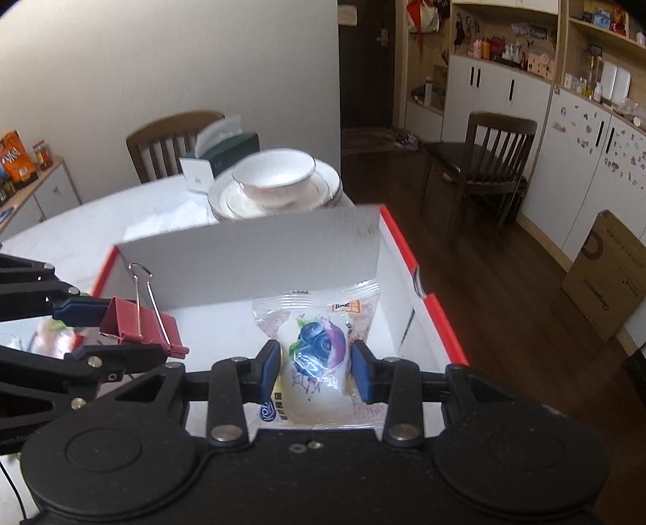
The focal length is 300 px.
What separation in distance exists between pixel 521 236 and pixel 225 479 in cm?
202.5

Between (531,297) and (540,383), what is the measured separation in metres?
0.485

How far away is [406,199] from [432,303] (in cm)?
181.5

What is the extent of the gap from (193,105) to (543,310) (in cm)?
184.2

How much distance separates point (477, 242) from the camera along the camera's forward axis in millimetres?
1535

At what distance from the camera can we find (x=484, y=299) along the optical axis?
49.24 inches

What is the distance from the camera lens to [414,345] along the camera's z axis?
8.96 inches

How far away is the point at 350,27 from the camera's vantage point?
79.89 inches

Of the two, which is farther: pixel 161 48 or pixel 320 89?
pixel 320 89

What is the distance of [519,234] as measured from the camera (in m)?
1.572

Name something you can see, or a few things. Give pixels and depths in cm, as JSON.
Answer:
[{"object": "tissue box", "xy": [220, 158], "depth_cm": 48.6}, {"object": "red binder clip", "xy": [139, 323], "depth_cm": 14.6}]

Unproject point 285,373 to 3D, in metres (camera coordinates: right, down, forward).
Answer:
(-0.015, 0.048, 0.141)

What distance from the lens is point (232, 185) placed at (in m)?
0.456

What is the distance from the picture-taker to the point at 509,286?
1294 mm

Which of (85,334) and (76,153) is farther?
(76,153)

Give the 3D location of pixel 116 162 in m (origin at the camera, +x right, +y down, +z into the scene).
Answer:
(-0.875, -0.495, 1.036)

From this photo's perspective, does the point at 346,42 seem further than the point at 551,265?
Yes

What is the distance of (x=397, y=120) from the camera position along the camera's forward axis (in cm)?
271.9
